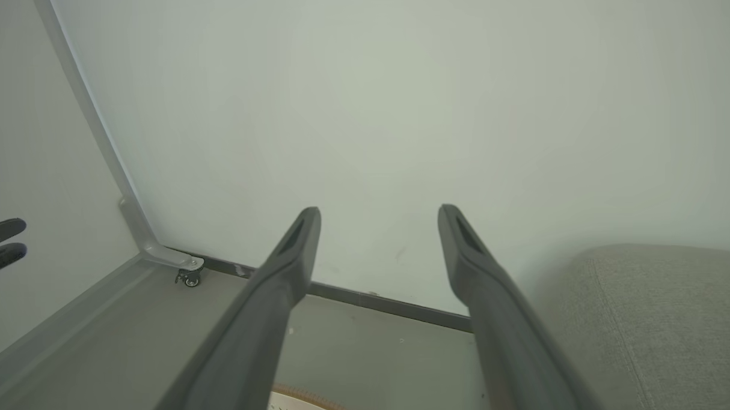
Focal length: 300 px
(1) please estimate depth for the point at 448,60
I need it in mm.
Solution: It's 393 mm away.
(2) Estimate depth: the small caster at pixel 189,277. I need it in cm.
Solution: Somewhere near 79.9 cm.
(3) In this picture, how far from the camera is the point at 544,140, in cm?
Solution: About 40.0 cm from the camera.
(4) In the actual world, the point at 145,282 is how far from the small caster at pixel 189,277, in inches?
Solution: About 6.3 in, straight-line.
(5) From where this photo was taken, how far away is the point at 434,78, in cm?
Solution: 41.0 cm.
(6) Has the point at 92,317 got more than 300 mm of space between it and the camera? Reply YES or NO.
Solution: YES
